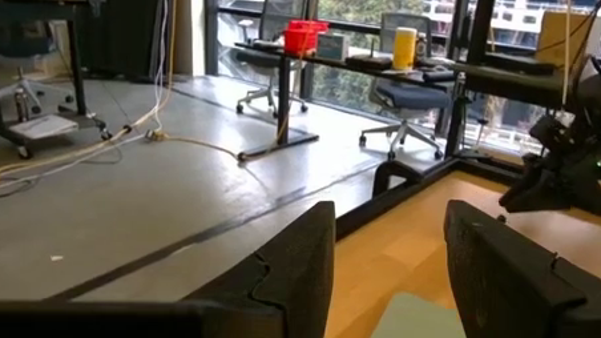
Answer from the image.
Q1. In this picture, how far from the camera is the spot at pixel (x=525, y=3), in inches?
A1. 112.0 in

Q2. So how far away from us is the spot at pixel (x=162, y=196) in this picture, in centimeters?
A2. 239.1 cm

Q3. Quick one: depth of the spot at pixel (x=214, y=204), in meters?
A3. 2.345 m

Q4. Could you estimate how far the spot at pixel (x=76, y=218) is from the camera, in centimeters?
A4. 213.2 cm

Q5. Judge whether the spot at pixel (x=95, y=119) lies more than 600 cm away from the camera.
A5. no

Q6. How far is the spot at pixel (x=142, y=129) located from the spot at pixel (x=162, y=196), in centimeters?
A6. 114.3 cm

